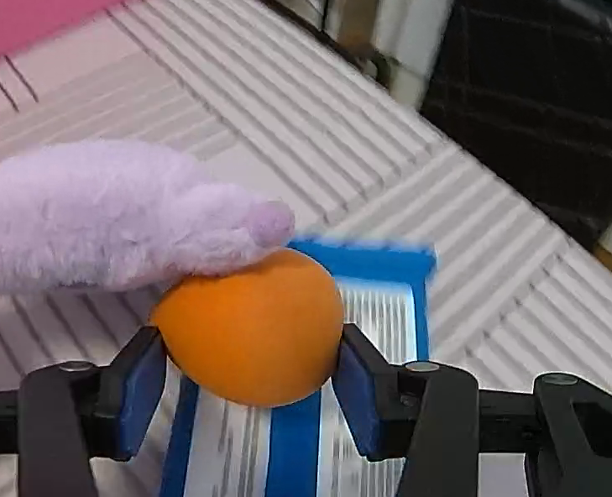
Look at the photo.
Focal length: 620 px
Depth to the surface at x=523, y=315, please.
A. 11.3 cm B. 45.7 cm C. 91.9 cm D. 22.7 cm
D.

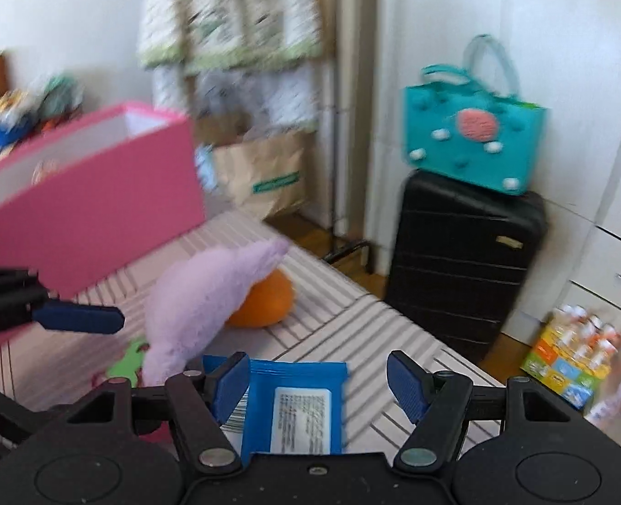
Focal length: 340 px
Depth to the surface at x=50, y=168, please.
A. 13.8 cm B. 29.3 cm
B.

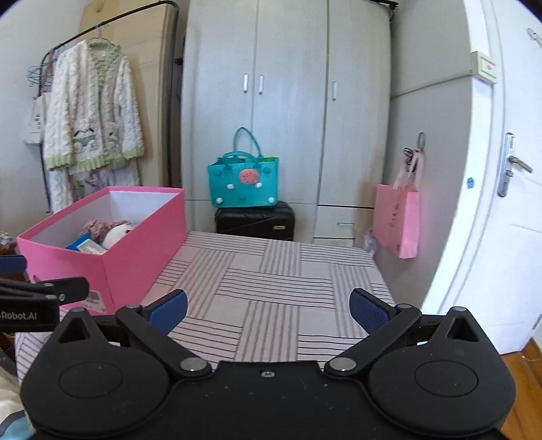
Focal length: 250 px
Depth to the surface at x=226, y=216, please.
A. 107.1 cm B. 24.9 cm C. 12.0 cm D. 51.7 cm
A.

